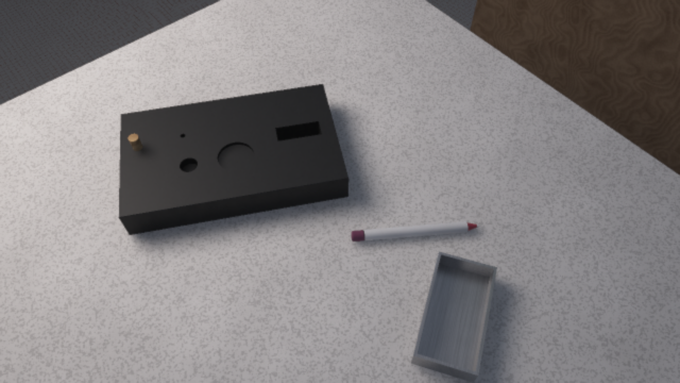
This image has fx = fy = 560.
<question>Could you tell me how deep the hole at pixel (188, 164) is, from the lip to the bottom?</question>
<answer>Around 7mm</answer>
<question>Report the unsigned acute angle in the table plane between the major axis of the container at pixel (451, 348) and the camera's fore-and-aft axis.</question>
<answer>Around 18 degrees</answer>
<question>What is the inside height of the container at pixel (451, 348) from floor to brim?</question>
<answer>Around 13mm</answer>
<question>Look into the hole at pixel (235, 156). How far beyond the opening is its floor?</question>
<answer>Around 3mm</answer>
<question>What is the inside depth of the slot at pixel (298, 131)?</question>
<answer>Around 15mm</answer>
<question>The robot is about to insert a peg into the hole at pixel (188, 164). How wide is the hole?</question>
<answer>Around 14mm</answer>
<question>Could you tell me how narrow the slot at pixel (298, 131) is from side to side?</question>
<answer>Around 14mm</answer>
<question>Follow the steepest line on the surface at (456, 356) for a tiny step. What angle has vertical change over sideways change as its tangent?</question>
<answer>Around 0 degrees</answer>
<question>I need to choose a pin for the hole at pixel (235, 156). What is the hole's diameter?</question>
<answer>Around 28mm</answer>
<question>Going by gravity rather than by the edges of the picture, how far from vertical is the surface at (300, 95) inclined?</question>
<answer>Around 90 degrees</answer>
